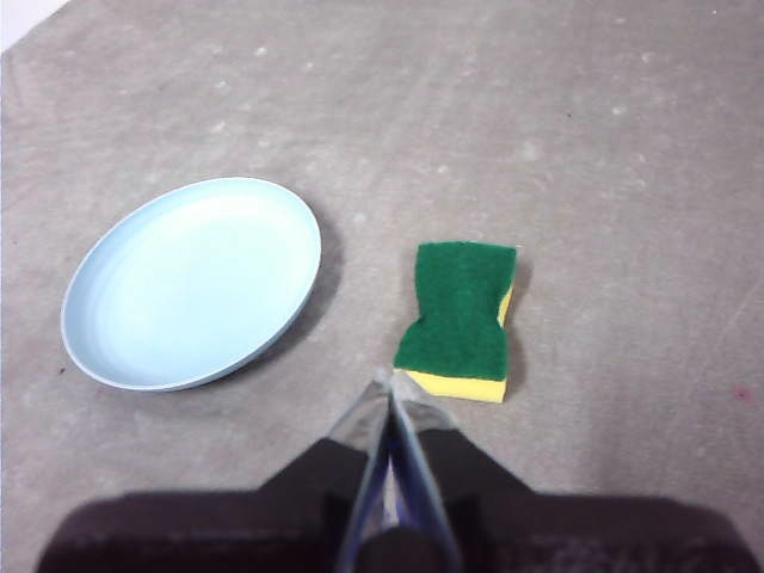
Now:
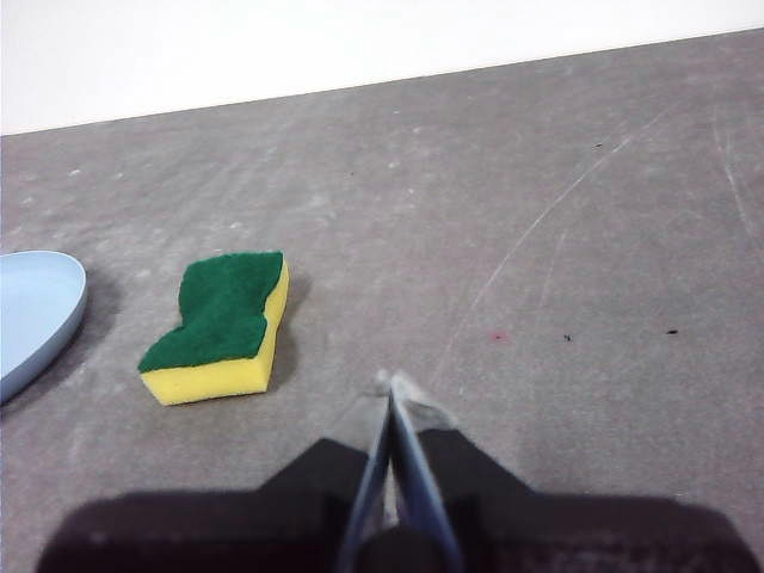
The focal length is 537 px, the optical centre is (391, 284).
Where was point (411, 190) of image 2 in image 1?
[641, 157]
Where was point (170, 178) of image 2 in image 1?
[363, 82]
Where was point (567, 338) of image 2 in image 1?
out of view
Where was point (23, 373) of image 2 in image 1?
[282, 332]
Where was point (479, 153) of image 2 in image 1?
[726, 114]
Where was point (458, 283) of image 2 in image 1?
[699, 311]
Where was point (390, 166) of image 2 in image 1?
[615, 113]
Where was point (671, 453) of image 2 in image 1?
out of view
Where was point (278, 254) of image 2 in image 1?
[512, 250]
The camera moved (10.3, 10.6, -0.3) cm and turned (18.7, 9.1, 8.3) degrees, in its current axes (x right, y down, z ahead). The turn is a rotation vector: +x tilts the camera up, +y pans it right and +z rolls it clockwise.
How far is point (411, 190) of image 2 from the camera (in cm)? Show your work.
Match in image 1: (641, 157)
Lens distortion: small
With the camera's turn undone = (641, 157) rotated by (-18.7, -9.1, -8.3) degrees = (531, 311)
Parallax in y = 311 - 190 = 121 px
Pixels from centre = 311 - 284 = 27 px
Depth = (focal length × move down - pixels from centre × move ahead) / parallax = (537 × 10.6 - 27 × (-0.3)) / 121 = (5692.2 - (-8.1)) / 121 = 5700.3 / 121 = 47.1 cm
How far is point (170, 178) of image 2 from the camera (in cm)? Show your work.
Match in image 1: (363, 82)
Lens distortion: small
With the camera's turn undone = (363, 82) rotated by (-18.7, -9.1, -8.3) degrees = (265, 275)
Parallax in y = 275 - 178 = 97 px
Pixels from centre = 275 - 284 = -9 px
Depth = (focal length × move down - pixels from centre × move ahead) / parallax = (537 × 10.6 - (-9) × (-0.3)) / 97 = (5692.2 - 2.7) / 97 = 5689.5 / 97 = 58.7 cm
